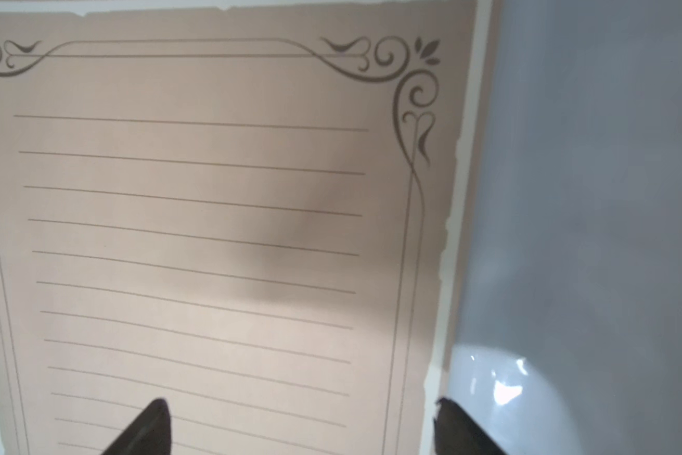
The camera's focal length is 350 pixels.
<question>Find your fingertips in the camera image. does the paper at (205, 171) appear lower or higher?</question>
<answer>higher</answer>
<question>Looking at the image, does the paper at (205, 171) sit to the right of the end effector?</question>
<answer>nope</answer>
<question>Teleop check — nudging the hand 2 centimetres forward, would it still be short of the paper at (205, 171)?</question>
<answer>yep</answer>
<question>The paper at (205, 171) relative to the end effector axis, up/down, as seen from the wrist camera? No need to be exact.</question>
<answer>up: 5 centimetres</answer>
